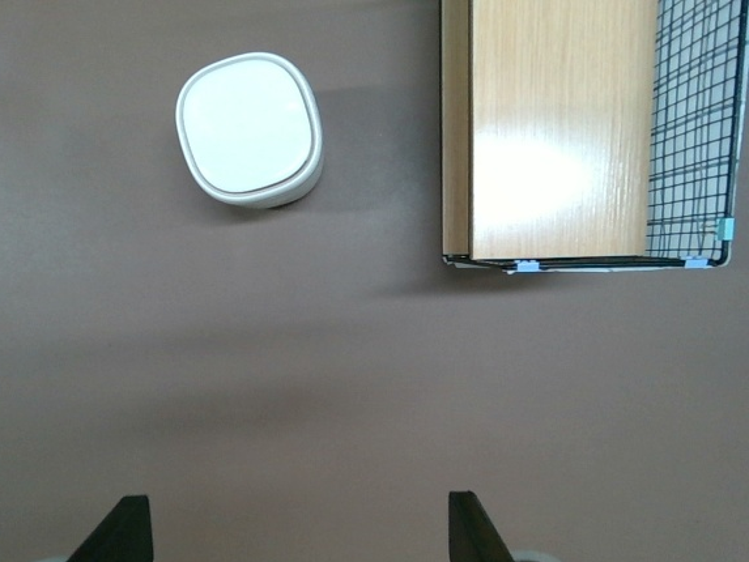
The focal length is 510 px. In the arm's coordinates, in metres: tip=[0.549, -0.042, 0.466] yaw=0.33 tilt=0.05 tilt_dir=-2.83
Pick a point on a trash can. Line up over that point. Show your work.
Trash can: at (250, 128)
Going straight down, the gripper lands at: (348, 309)
Error right in the picture ≈ -0.083 m
Error up in the picture ≈ 0.186 m
Picture right, in the arm's axes = (cos(yaw), sin(yaw)) = (cos(0.33), sin(0.33)) = (0.946, 0.324)
Picture up, in the arm's axes = (-sin(yaw), cos(yaw)) = (-0.324, 0.946)
Move = error right × picture right + error up × picture up = -0.083 × (0.946, 0.324) + 0.186 × (-0.324, 0.946) = (-0.139, 0.149) m
Target = tip + move = (0.549, -0.042) + (-0.139, 0.149) = (0.410, 0.107) m
Length of the move = √((-0.139)² + 0.149²) = 0.204 m
Lined up before moving (within 0.02 m)? 0.204 ≥ 0.02, so no
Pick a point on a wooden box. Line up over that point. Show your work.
Wooden box: at (560, 131)
Going straight down, the gripper lands at: (348, 309)
Error right in the picture ≈ 0.191 m
Error up in the picture ≈ 0.170 m
Picture right, in the arm's axes = (cos(yaw), sin(yaw)) = (cos(0.33), sin(0.33)) = (0.946, 0.324)
Picture up, in the arm's axes = (-sin(yaw), cos(yaw)) = (-0.324, 0.946)
Move = error right × picture right + error up × picture up = 0.191 × (0.946, 0.324) + 0.170 × (-0.324, 0.946) = (0.126, 0.223) m
Target = tip + move = (0.549, -0.042) + (0.126, 0.223) = (0.675, 0.181) m
Length of the move = √(0.126² + 0.223²) = 0.256 m
Lined up before moving (within 0.02 m)? 0.256 ≥ 0.02, so no
